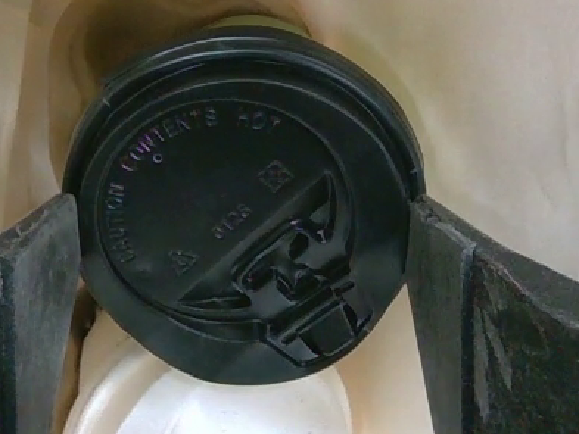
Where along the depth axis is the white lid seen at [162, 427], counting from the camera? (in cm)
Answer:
approximately 17.1 centimeters
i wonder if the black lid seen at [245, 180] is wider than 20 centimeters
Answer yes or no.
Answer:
no
